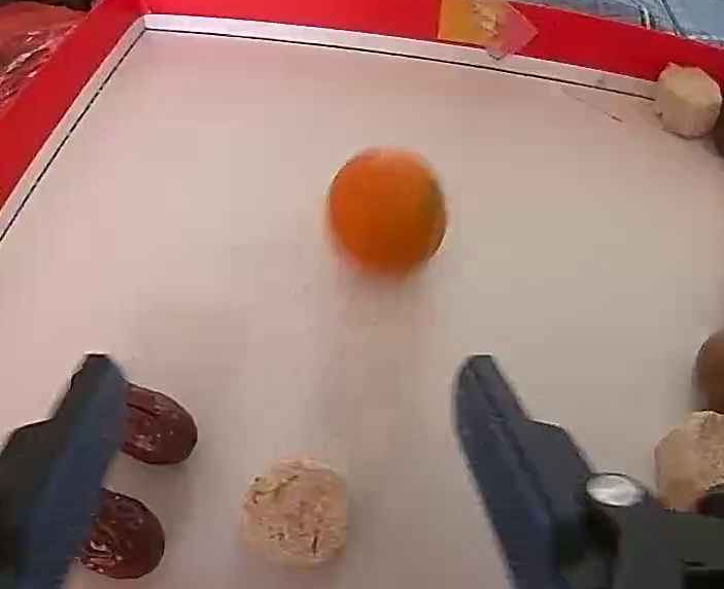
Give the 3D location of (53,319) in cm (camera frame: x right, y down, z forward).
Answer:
(-8.3, 0.9, 15.8)

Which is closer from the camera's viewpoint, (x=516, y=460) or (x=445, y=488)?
(x=516, y=460)

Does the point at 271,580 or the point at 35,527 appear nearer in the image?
the point at 35,527

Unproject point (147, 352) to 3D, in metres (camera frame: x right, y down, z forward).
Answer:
(-0.054, 0.016, 0.155)

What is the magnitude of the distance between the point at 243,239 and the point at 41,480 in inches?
4.21

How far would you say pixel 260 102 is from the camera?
210 millimetres

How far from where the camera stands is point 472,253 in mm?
177

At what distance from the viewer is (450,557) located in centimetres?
13.0

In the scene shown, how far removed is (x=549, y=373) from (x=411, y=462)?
0.043m

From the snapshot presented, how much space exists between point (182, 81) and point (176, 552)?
0.530ft

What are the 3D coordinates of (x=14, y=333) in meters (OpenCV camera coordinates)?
(-0.093, 0.013, 0.154)

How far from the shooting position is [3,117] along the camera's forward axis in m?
0.164

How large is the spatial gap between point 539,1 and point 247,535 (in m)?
0.249

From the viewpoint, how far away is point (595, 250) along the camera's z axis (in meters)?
0.179

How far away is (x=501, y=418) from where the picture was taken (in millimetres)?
99

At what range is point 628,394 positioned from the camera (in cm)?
15.4

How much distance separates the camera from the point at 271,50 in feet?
0.741

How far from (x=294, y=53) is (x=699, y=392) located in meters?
0.181

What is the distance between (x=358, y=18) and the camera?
222mm

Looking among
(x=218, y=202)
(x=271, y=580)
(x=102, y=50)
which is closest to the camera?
(x=271, y=580)

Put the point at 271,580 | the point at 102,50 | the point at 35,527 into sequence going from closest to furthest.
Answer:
1. the point at 35,527
2. the point at 271,580
3. the point at 102,50

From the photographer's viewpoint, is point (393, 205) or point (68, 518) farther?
point (393, 205)
